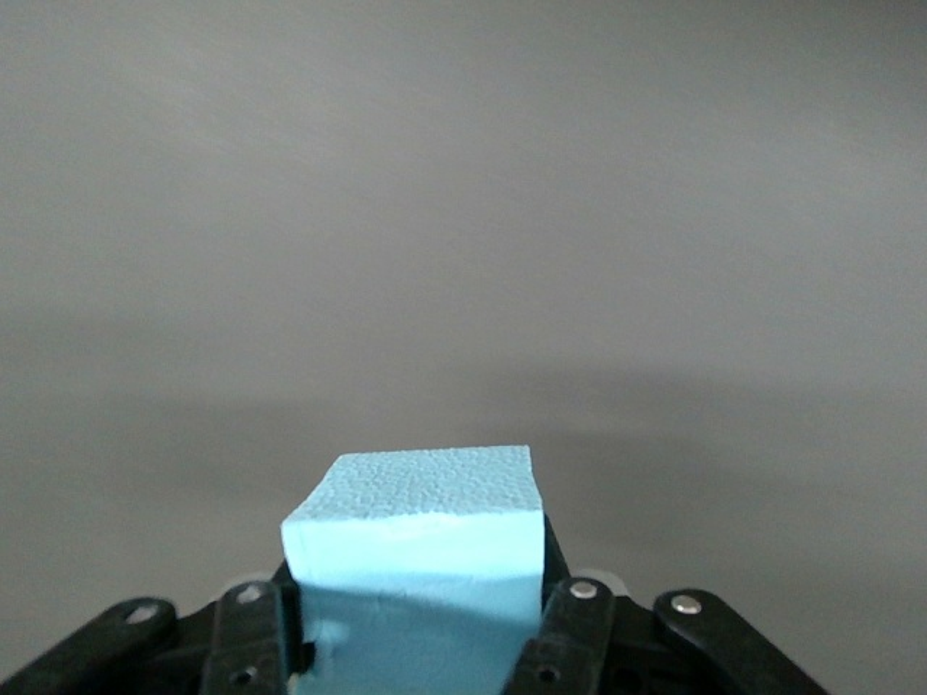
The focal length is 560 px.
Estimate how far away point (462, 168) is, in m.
0.32
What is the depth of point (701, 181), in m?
0.32
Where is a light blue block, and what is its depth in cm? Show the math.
Position in the image: (413, 549)
Opposite edges: (296, 580), (542, 567)
Size in pixels = sqrt((542 - 296)^2 + (580 - 567)^2) = 246 px
Actual size: about 5.5 cm
Depth = focal length * actual size / size in pixels = 560 * 5.5 / 246 = 12.5 cm
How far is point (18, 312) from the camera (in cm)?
33.8
